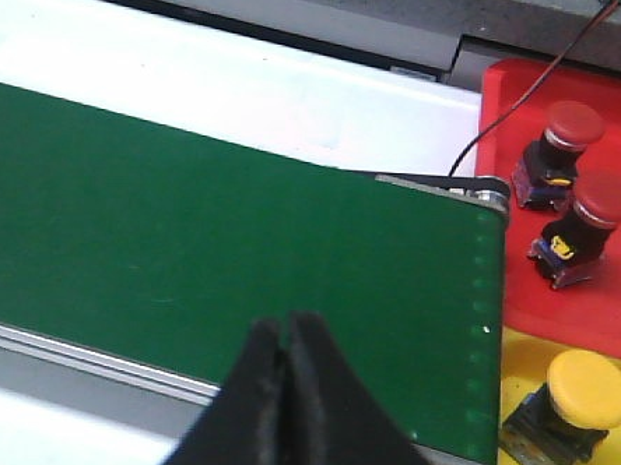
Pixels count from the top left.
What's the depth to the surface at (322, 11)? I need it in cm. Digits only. 55.1
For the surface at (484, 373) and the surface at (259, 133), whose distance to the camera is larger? surface at (259, 133)
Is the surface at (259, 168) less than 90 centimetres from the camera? Yes.
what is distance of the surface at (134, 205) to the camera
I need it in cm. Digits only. 36.5
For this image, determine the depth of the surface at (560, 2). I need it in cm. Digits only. 50.1
